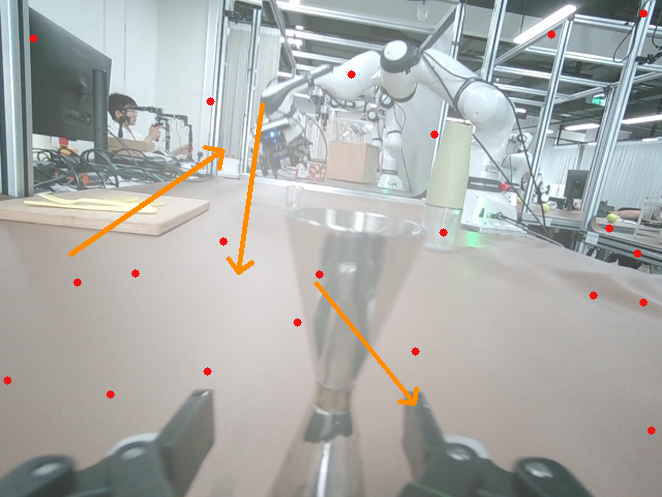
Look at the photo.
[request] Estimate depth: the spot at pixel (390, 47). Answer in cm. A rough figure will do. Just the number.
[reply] 100
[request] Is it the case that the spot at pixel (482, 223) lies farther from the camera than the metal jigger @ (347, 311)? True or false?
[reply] True.
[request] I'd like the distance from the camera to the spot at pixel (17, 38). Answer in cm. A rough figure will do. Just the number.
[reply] 62
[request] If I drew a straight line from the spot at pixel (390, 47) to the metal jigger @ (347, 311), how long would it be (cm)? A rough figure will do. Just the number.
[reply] 104
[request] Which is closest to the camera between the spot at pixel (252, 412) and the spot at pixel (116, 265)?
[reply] spot at pixel (252, 412)
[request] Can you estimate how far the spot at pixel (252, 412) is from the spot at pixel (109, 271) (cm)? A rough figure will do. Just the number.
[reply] 27
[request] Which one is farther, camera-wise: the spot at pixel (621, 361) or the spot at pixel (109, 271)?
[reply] spot at pixel (109, 271)
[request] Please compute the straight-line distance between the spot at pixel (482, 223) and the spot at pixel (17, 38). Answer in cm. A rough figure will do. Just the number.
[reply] 109
